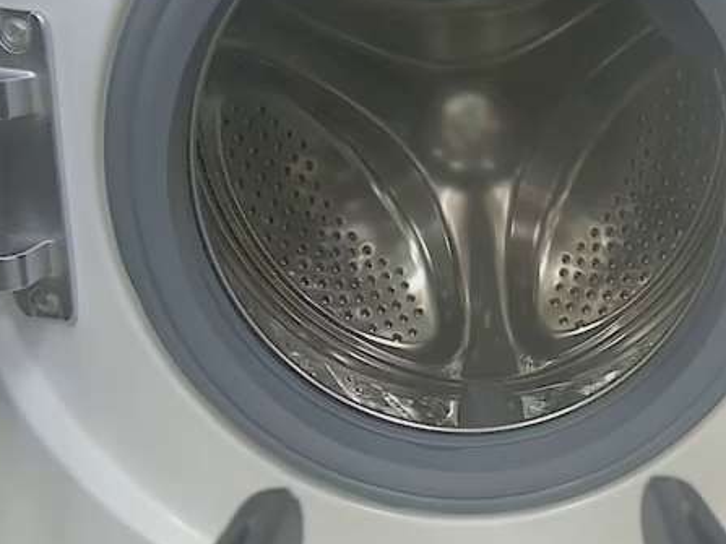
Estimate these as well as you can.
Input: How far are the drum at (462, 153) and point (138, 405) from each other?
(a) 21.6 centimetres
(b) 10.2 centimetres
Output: a
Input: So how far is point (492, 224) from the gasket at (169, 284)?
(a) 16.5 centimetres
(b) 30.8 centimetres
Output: a
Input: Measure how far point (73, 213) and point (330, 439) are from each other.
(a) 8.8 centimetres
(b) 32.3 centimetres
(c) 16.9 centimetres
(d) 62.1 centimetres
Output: c
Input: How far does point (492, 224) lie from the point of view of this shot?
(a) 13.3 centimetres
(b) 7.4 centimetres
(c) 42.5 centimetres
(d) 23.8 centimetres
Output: c
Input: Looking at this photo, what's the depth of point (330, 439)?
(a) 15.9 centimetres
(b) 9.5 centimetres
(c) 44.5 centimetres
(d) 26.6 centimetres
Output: c
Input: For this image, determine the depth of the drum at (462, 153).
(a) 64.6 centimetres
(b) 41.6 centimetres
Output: b
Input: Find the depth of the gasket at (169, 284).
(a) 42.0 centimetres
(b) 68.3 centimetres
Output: a
